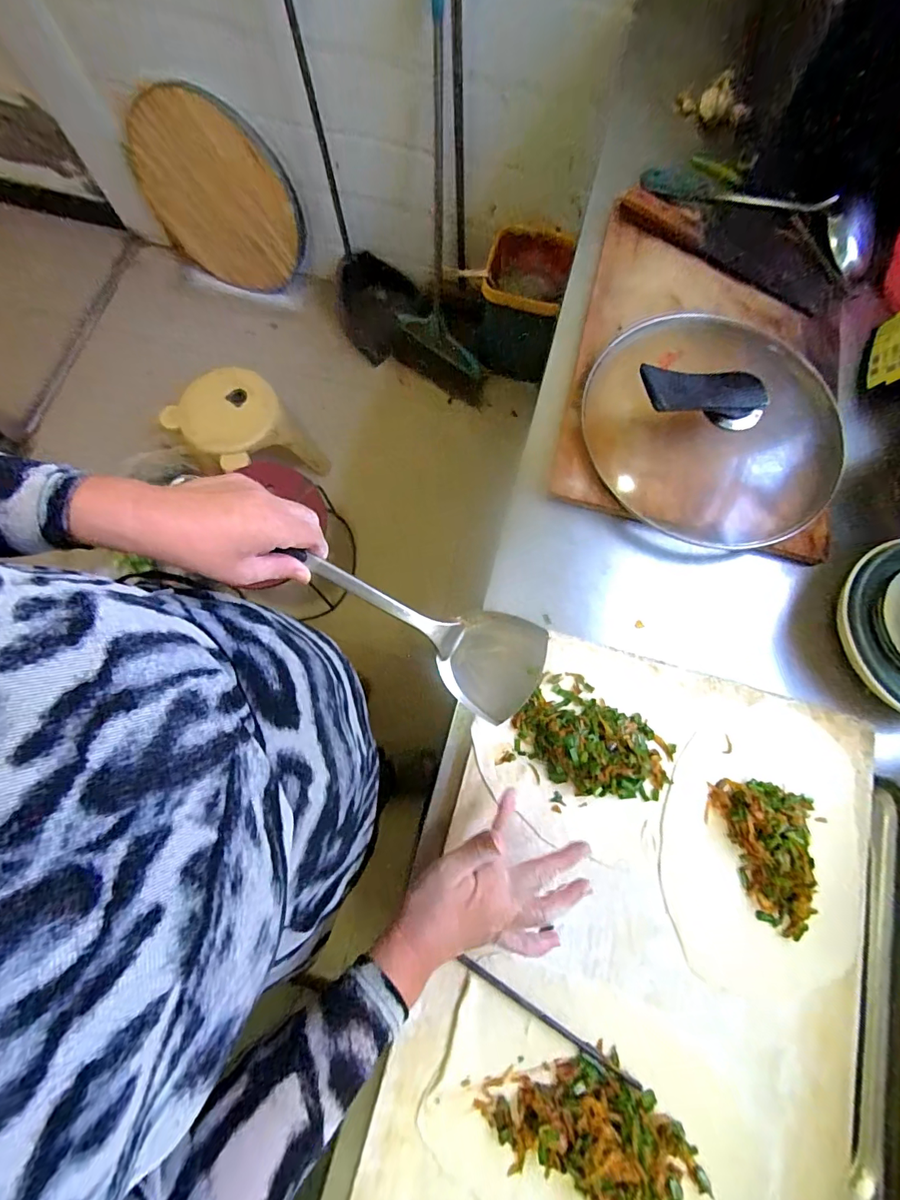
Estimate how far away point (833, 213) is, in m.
0.59
